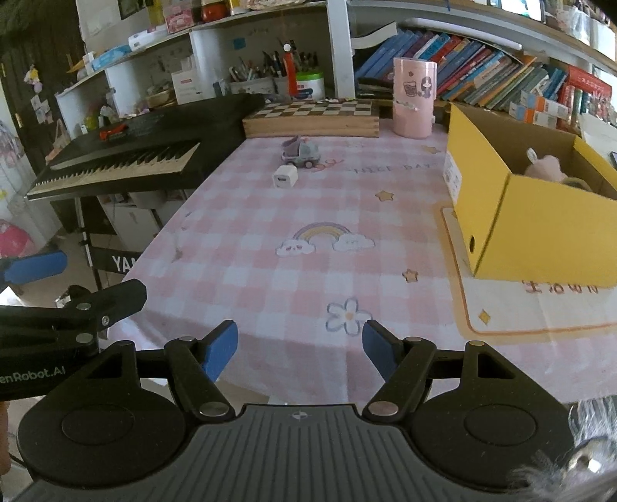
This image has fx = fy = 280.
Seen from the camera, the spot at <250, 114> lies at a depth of 590 mm.
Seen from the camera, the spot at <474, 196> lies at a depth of 255 mm.
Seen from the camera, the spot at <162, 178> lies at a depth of 518 mm.
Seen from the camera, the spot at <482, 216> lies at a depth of 230 mm.
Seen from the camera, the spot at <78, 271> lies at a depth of 1450 mm.
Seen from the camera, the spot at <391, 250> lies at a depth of 293 mm.
